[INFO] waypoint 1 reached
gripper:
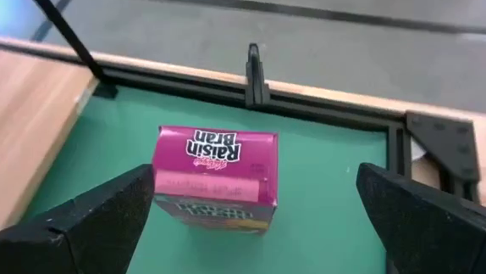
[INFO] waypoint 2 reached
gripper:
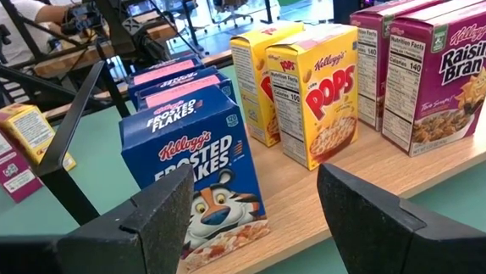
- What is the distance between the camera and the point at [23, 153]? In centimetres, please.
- Approximately 41.4 centimeters.
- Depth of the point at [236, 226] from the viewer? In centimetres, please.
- Looks like 20.5 centimeters.
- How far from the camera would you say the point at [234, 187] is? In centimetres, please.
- Maybe 18.8 centimeters.
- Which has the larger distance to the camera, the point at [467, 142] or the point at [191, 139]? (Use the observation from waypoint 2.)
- Farther: the point at [467, 142]
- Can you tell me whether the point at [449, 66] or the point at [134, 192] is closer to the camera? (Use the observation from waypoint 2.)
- Pretty sure it's the point at [449, 66].
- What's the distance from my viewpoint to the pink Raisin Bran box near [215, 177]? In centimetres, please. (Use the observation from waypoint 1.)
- Its depth is about 14.1 centimeters.
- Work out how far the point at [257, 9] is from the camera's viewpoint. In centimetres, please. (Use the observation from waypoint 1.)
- Roughly 151.5 centimeters from the viewpoint.
